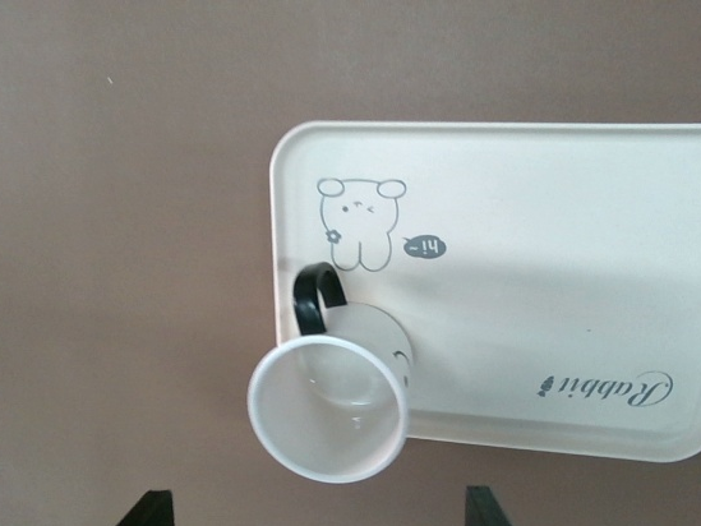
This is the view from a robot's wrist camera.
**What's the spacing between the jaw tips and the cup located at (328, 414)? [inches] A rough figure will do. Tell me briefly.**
The Euclidean distance from the gripper fingertips to the cup located at (328, 414) is 8 inches.

